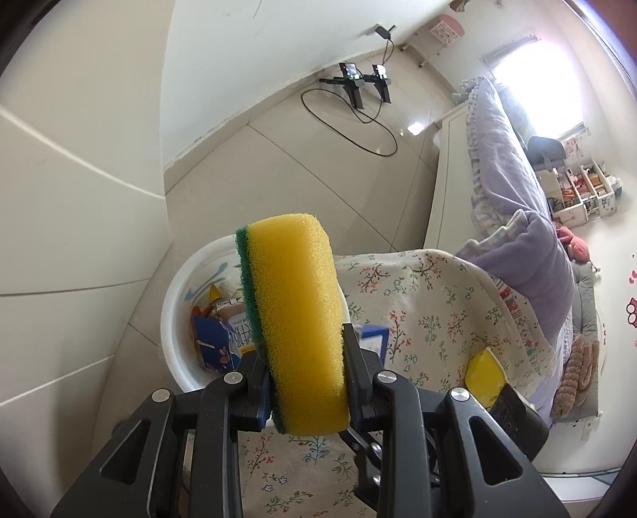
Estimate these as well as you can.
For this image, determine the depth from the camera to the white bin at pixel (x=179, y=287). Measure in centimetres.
18.9 centimetres.
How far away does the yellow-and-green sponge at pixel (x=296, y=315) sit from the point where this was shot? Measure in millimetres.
85 millimetres.
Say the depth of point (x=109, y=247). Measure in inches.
7.2 inches.
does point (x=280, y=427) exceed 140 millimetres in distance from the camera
No.
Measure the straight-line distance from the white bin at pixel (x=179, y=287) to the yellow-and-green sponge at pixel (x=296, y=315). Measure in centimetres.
15.1 centimetres.
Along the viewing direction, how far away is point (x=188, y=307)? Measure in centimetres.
26.7 centimetres.
